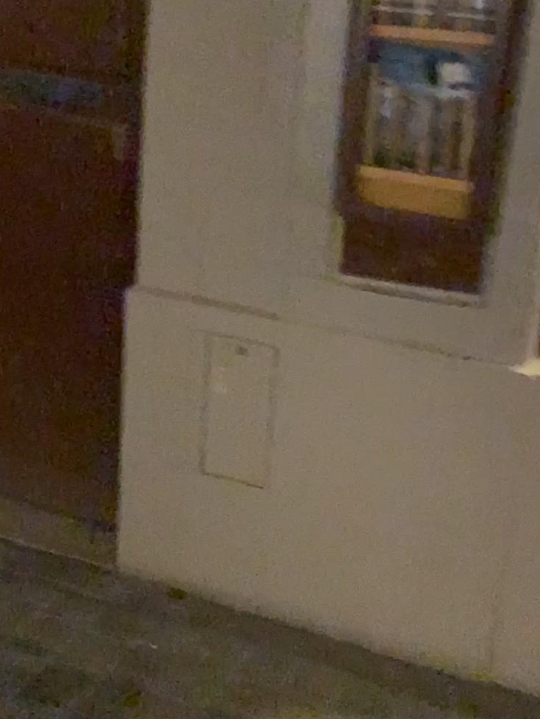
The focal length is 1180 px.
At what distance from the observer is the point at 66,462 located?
266 cm

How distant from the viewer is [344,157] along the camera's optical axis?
6.69 feet

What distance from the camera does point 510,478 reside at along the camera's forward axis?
207 cm

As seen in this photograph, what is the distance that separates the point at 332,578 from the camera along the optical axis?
7.45 ft

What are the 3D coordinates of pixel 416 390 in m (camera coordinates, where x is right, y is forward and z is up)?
(0.26, 2.09, -0.05)

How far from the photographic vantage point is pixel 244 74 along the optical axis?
2086 millimetres

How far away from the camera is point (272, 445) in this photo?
7.35 feet

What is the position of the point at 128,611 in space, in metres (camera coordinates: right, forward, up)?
(-0.28, 2.35, -0.50)

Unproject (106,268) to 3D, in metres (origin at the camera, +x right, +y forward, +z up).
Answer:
(-0.34, 2.45, 0.19)

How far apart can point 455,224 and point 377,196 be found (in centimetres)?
15

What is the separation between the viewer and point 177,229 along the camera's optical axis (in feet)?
7.27

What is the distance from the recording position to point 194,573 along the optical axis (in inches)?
94.1

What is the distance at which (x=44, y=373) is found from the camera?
2.62 meters
